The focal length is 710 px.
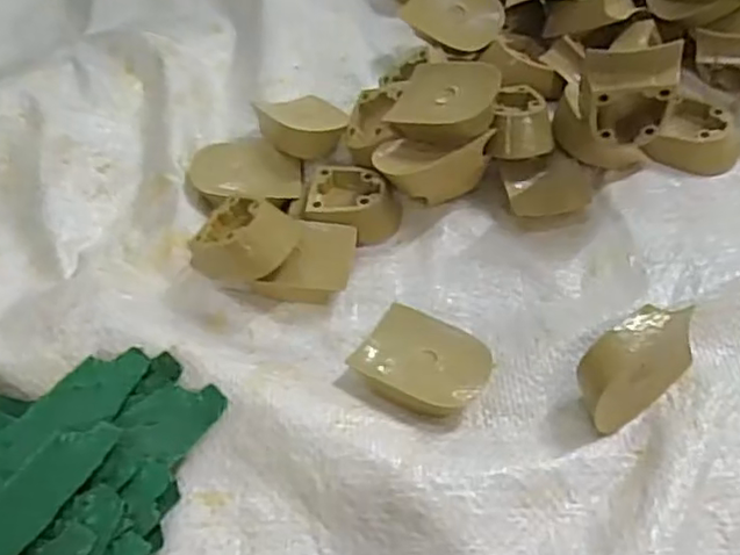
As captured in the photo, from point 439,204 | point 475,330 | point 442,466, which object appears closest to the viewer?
point 442,466

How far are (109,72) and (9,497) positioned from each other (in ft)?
0.89

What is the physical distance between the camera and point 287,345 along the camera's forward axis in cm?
33.1

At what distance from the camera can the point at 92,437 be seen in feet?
0.92

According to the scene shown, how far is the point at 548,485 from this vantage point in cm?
27.9

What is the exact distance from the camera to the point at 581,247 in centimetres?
34.9

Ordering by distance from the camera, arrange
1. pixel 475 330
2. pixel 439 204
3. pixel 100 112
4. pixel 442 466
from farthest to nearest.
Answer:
1. pixel 100 112
2. pixel 439 204
3. pixel 475 330
4. pixel 442 466

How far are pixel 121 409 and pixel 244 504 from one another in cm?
6.6

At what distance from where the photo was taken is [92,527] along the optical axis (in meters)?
0.26

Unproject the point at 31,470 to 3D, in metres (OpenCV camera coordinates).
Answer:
(-0.132, 0.076, 0.277)

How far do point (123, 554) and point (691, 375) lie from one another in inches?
9.46

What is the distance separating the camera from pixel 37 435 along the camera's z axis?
29.0cm

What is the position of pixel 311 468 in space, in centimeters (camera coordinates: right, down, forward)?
(-2.3, 7.6, 28.3)

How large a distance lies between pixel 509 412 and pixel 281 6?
300mm

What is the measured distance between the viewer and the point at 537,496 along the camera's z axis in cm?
27.7

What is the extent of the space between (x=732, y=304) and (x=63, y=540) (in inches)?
11.58

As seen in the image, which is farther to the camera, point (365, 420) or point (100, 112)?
point (100, 112)

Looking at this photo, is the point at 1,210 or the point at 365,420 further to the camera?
the point at 1,210

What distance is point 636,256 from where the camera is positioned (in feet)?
1.11

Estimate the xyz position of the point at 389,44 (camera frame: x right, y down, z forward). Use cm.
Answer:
(1.3, -14.8, 45.1)

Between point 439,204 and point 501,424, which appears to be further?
point 439,204

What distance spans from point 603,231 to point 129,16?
1.141 feet

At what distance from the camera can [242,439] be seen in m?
0.29
